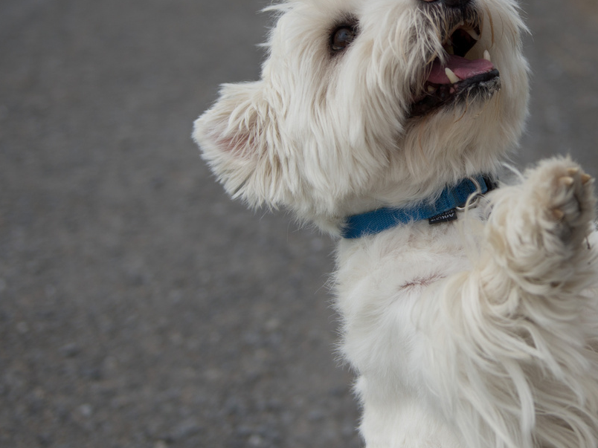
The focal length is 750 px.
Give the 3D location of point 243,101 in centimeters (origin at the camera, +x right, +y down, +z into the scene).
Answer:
(-16, -37, 224)

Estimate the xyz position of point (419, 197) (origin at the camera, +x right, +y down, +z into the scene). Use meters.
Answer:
(0.34, -0.08, 2.10)

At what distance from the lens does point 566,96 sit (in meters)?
5.43

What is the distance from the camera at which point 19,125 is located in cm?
571

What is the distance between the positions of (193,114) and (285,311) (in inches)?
93.1

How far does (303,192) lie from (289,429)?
4.55 feet

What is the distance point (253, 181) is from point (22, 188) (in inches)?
128

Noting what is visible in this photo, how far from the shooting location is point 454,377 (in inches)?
65.3

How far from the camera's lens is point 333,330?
12.2ft

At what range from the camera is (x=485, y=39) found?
210cm

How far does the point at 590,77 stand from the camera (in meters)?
5.69

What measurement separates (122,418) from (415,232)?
5.86ft

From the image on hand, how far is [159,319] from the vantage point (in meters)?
3.86

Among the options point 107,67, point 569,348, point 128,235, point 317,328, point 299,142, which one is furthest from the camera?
point 107,67

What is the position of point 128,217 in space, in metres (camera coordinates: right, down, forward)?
(-1.03, -0.05, 4.70)

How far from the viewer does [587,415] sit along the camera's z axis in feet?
5.72

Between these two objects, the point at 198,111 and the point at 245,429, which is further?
the point at 198,111

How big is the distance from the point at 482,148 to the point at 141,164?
3.56 m

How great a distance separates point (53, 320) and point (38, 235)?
84cm

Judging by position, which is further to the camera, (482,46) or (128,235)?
(128,235)

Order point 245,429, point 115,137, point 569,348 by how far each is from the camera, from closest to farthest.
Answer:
point 569,348 < point 245,429 < point 115,137

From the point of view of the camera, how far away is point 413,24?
6.35 feet

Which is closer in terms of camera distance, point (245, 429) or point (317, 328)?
point (245, 429)
